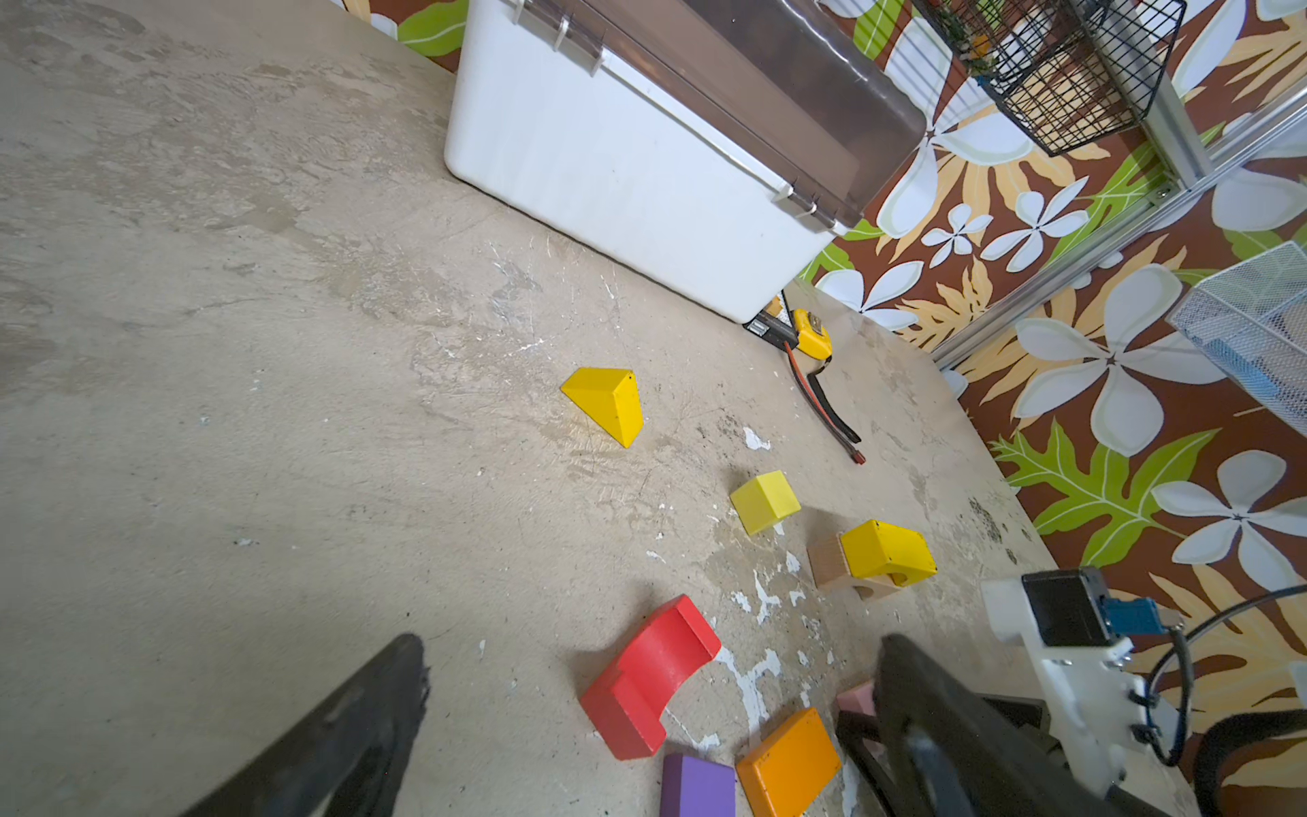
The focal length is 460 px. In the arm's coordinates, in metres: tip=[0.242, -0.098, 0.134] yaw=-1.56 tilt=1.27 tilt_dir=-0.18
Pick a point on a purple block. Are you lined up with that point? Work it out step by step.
Purple block: at (696, 781)
Where the gripper would land if it went straight down: (465, 757)
Offset right in the picture ≈ 0.096 m
Offset up in the picture ≈ -0.003 m
Picture right, in the arm's axes = (cos(yaw), sin(yaw)) = (cos(-1.56), sin(-1.56)) = (0.011, -1.000)
Picture up, in the arm's axes = (-sin(yaw), cos(yaw)) = (1.000, 0.011)
Move = offset right × picture right + offset up × picture up = 0.096 × (0.011, -1.000) + (-0.003) × (1.000, 0.011) = (-0.002, -0.096) m
Target = tip + move = (0.242, -0.098) + (-0.002, -0.096) = (0.240, -0.194) m
Length of the move = √((-0.002)² + (-0.096)²) = 0.096 m
Lined up (within 0.02 m)? 0.096 ≥ 0.02, so no
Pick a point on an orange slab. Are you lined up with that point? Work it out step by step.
Orange slab: at (787, 770)
Where the gripper would land if it went straight down: (465, 757)
Offset right in the picture ≈ 0.154 m
Offset up in the picture ≈ 0.003 m
Picture right, in the arm's axes = (cos(yaw), sin(yaw)) = (cos(-1.56), sin(-1.56)) = (0.011, -1.000)
Picture up, in the arm's axes = (-sin(yaw), cos(yaw)) = (1.000, 0.011)
Move = offset right × picture right + offset up × picture up = 0.154 × (0.011, -1.000) + 0.003 × (1.000, 0.011) = (0.005, -0.154) m
Target = tip + move = (0.242, -0.098) + (0.005, -0.154) = (0.247, -0.252) m
Length of the move = √(0.005² + (-0.154)²) = 0.154 m
Lined up (within 0.02 m)? 0.154 ≥ 0.02, so no
